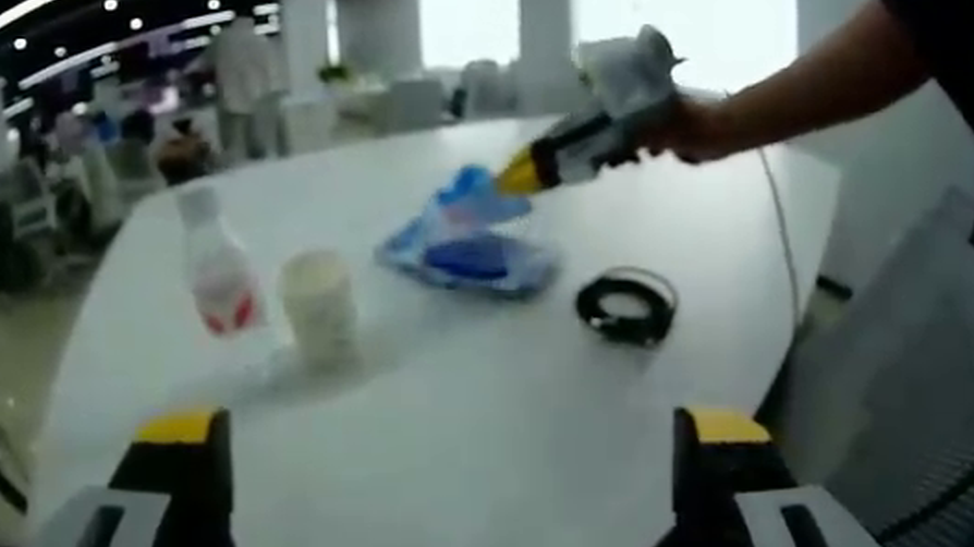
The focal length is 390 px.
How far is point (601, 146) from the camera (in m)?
0.297
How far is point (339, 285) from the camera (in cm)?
30.1
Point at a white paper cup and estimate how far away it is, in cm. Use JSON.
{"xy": [313, 283], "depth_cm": 30.0}
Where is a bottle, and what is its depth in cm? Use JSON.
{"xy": [222, 283], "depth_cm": 25.4}
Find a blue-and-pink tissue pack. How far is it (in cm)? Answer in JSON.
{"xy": [453, 250], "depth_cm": 48.3}
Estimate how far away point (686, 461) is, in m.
0.076
